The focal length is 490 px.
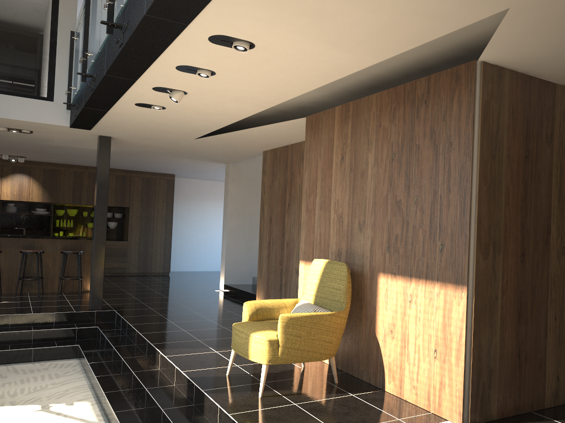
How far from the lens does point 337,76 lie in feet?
13.6

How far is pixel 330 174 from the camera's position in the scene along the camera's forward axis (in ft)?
17.0

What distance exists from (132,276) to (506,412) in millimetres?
10028

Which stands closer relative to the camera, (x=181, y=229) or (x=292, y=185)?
(x=292, y=185)

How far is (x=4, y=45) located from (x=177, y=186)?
1709 cm

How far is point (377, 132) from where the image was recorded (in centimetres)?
454

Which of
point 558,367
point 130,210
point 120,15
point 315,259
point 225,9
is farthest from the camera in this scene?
point 130,210

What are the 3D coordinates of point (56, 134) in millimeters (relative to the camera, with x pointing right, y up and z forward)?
(-3547, 1314, 7681)

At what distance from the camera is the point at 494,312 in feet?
12.1

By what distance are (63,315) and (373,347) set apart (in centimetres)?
490

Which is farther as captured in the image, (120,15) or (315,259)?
(315,259)

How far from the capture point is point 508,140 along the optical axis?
3.77 metres

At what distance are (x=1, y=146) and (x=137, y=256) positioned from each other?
4378 millimetres

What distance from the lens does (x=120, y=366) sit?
5675mm

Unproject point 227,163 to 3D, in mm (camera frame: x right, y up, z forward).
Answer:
(-1162, 1152, 10356)

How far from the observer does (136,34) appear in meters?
3.37

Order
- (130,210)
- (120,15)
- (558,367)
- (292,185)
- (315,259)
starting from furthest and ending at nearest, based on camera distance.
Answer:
(130,210), (292,185), (315,259), (558,367), (120,15)

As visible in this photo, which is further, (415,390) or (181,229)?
(181,229)

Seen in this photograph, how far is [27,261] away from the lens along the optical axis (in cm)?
887

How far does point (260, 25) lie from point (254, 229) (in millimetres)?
7448

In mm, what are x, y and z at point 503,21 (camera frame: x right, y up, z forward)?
(1332, 1186, 2950)

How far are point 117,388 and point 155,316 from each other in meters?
2.09

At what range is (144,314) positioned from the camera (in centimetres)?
734
